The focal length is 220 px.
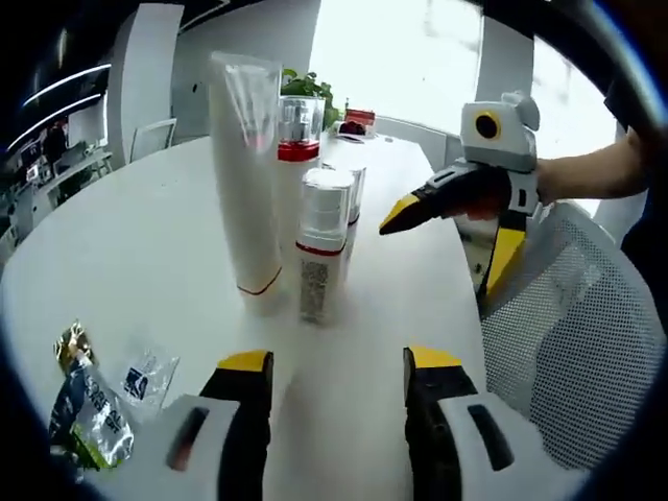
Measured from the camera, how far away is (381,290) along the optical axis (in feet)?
0.735

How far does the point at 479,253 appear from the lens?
5.868 ft

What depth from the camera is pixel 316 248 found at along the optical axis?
0.127 m

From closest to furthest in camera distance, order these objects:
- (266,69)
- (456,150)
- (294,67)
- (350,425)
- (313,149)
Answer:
1. (266,69)
2. (350,425)
3. (313,149)
4. (456,150)
5. (294,67)

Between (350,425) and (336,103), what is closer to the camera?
(350,425)

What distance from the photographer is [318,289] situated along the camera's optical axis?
147mm

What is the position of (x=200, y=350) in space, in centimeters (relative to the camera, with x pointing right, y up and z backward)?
(-11.1, -8.1, -13.9)

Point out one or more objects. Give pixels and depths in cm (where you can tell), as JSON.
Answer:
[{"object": "tall white tube", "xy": [246, 176], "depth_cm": 10.7}, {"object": "white mesh chair", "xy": [585, 344]}, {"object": "plant", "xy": [308, 84], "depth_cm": 73.6}, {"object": "red band", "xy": [299, 152]}, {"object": "white table", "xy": [136, 240]}]

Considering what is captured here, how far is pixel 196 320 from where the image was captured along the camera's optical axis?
0.159 meters

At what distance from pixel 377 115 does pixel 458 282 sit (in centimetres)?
233.6

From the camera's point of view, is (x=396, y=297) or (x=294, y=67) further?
(x=294, y=67)

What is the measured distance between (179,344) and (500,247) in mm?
281

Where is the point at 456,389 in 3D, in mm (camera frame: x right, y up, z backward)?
(46, -54, -64)

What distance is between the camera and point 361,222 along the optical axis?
1.087 feet

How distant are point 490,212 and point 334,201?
0.172 metres

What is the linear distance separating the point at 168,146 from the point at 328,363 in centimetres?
151.8

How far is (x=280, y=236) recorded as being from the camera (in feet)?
0.603

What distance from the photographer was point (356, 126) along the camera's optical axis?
52.59 inches
